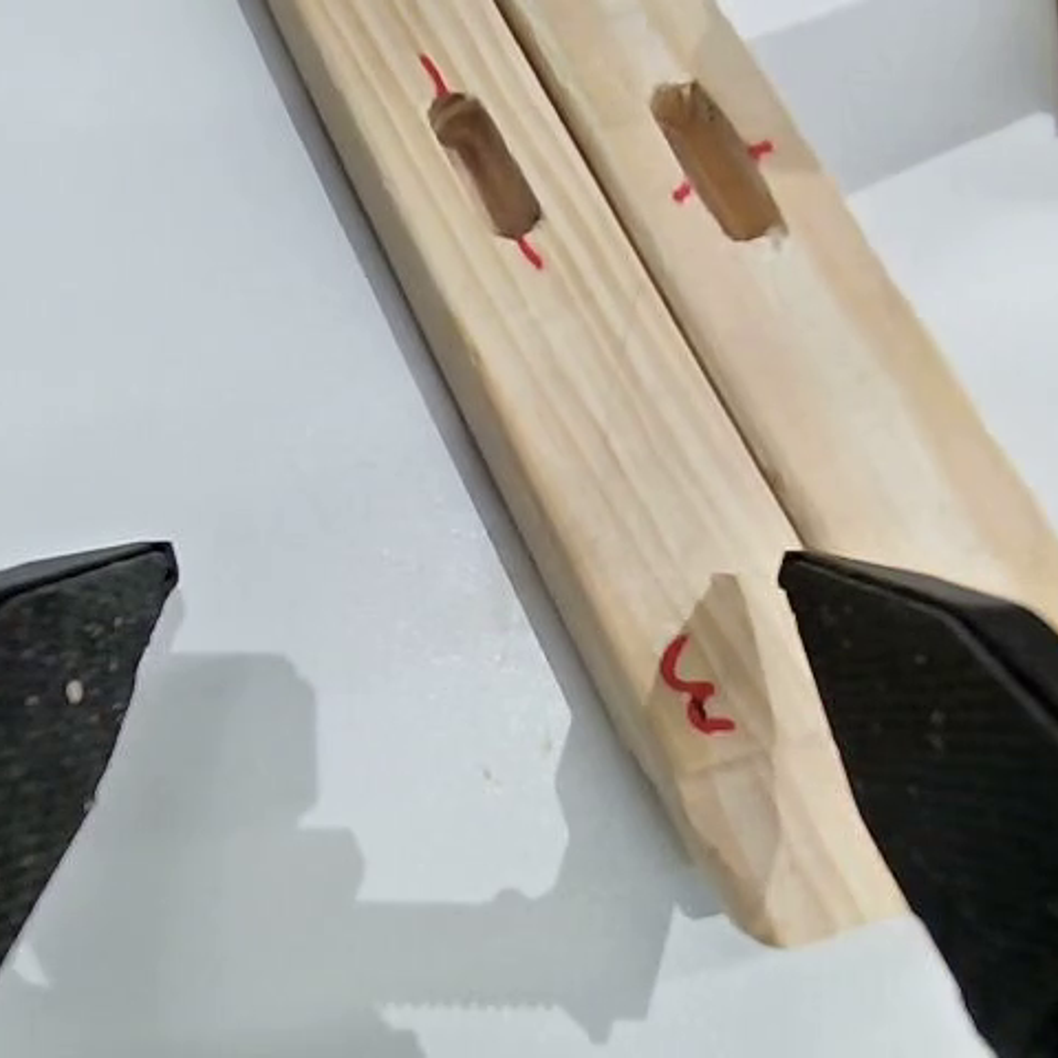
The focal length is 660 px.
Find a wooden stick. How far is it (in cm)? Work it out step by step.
Location: (646, 512)
Opposite edges: (506, 495), (712, 394)
Apparent span = sqrt((712 - 506)^2 + (495 - 394)^2) = 229 px
Physical span ≈ 4.1 cm
Depth = focal length * physical span / apparent span = 660 * 4.1 / 229 = 11.8 cm
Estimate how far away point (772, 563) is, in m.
0.113
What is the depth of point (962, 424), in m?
0.121
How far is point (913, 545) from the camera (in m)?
0.115
